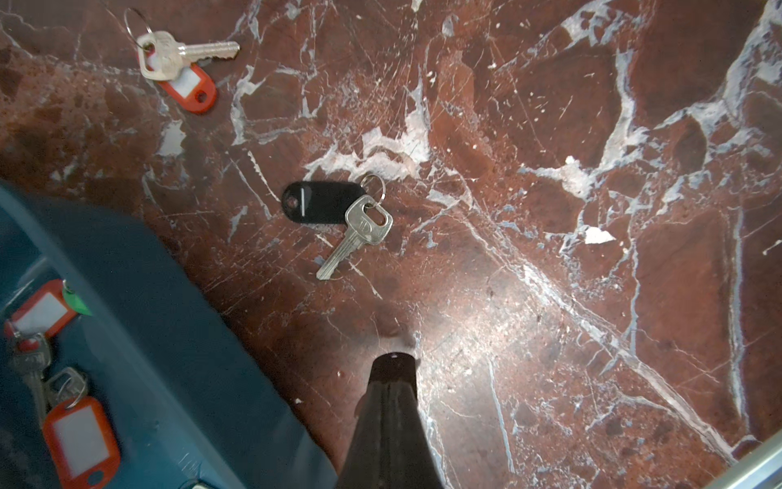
If an object at the centre and the red-tagged key @ column 77, row 428 were listed from left to right, would the red-tagged key @ column 77, row 428 be listed before or after the centre object?
before
An arrow drawn on the photo from the black-tagged key @ column 316, row 202 to the red-tagged key @ column 77, row 428 points which way horizontally, left or right?
left
